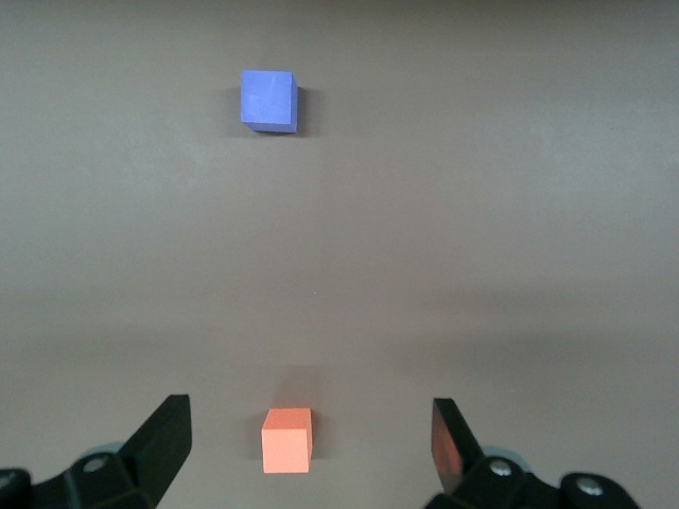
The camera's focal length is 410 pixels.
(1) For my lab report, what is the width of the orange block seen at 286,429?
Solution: 6.4 cm
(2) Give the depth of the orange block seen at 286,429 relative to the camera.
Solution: 54.0 cm
